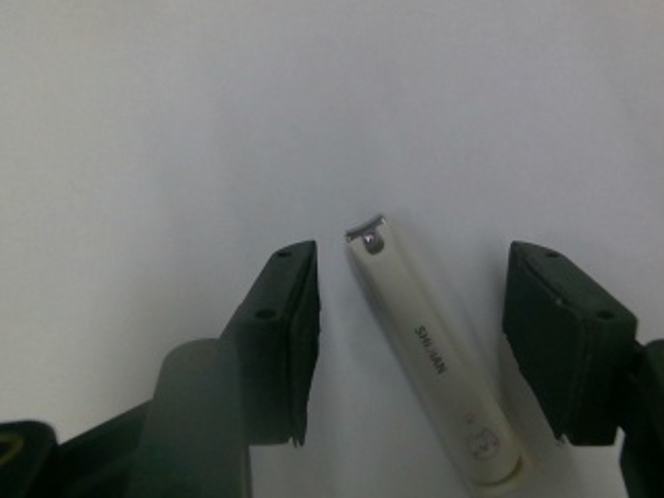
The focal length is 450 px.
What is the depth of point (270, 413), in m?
0.07
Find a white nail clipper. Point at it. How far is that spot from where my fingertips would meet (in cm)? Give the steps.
Where the fingertips would meet: at (408, 274), depth ≈ 11.2 cm
White nail clipper: at (465, 416), depth ≈ 10.5 cm
Forward = object depth - fingertip depth = 10.5 - 11.2 = -0.7 cm
Right of the fingertips ≈ 1.3 cm
Down from the fingertips ≈ 3.3 cm
Total distance = √(forward² + right² + down²) = √((-0.7)² + 1.3² + 3.3²) = 3.6 cm
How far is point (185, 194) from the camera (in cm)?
13.2
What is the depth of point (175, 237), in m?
0.13
